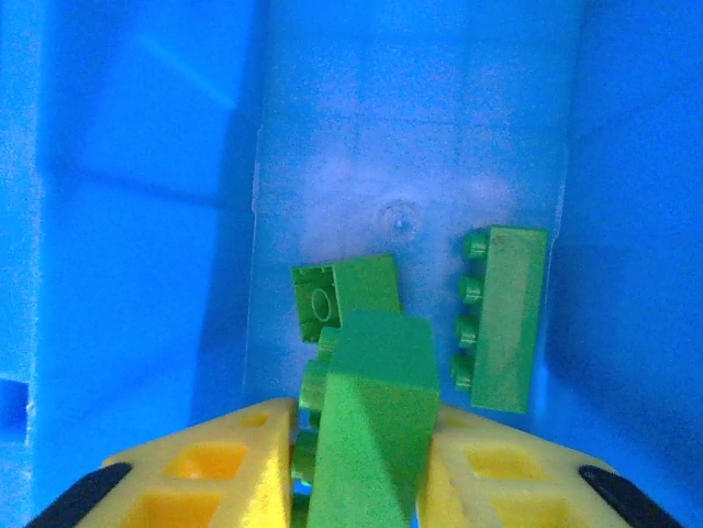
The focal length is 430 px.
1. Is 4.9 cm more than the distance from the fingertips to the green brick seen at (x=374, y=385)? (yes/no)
Yes.
